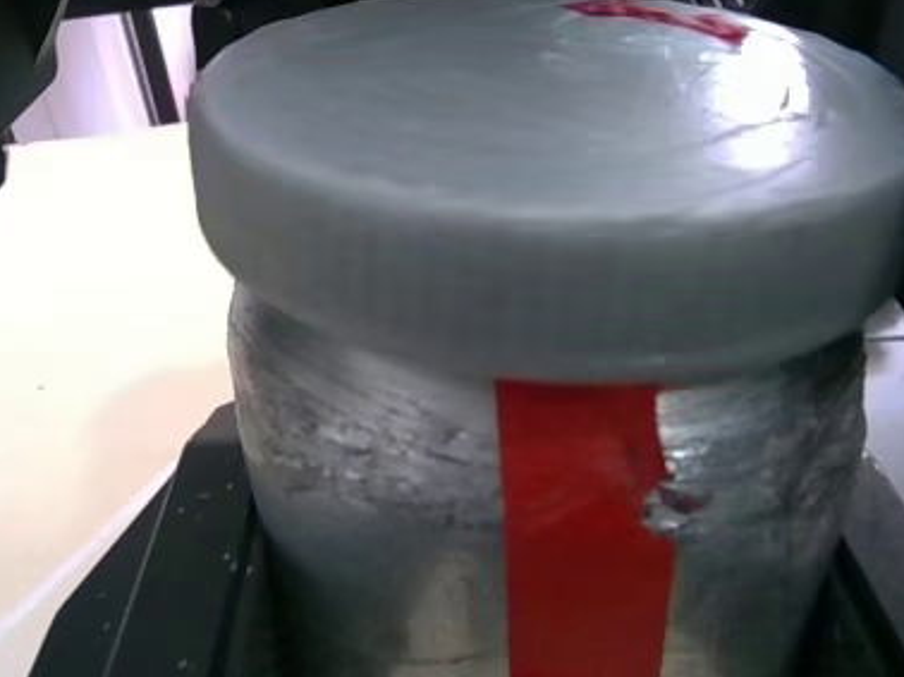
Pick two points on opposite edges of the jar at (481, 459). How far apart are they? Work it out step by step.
True size ≈ 4.2 cm
Edge pixels: (247, 459), (859, 459)
Apparent size = 859 − 247 = 612 px
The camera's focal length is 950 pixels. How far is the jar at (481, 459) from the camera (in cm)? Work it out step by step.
Distance = focal length × true size / apparent size = 950 × 4.2 / 612 = 6.5 cm
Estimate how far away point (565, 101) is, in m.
0.062
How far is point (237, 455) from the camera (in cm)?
7.7
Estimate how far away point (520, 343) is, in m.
0.052
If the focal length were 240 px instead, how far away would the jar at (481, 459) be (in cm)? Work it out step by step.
Distance = focal length × true size / apparent size = 240 × 4.2 / 612 = 1.6 cm
